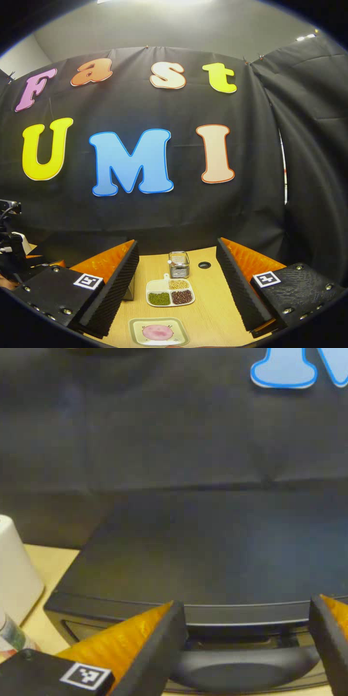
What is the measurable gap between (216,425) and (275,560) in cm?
28.9

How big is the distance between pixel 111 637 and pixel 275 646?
119 millimetres

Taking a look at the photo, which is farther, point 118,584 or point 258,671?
point 118,584

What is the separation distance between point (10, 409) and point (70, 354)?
0.177 m

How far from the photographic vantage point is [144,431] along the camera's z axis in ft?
1.439

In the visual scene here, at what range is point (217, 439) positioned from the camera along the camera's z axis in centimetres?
43.0

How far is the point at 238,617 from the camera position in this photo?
0.173 m

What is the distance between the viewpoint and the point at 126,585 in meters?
0.217

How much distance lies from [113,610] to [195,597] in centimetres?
6.0

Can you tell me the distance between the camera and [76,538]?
598mm

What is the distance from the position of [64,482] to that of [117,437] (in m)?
0.156

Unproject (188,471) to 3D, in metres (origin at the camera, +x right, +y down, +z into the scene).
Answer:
(0.024, -0.097, 0.468)

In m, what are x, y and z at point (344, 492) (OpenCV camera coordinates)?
(0.315, -0.055, 0.444)

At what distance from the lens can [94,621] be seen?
0.189 metres

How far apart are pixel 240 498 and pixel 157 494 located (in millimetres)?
111

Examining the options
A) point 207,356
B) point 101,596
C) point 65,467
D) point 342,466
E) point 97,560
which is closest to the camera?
point 101,596

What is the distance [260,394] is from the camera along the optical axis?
14.82 inches

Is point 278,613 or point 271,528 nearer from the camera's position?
point 278,613

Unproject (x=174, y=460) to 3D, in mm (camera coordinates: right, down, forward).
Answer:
(0, -116, 460)

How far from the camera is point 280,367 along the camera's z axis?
0.347 metres

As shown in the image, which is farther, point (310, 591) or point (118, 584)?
point (118, 584)

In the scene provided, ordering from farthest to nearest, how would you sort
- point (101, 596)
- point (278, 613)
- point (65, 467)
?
point (65, 467)
point (101, 596)
point (278, 613)

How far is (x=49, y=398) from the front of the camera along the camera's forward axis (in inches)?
16.68
